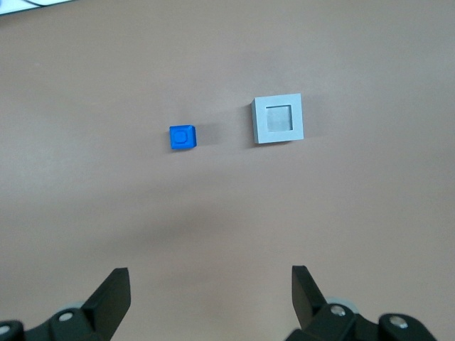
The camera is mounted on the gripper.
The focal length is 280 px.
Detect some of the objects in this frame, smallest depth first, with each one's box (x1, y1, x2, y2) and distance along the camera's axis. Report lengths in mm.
- small blue cube: [169, 125, 197, 149], 531 mm
- light blue square block: [252, 94, 304, 144], 544 mm

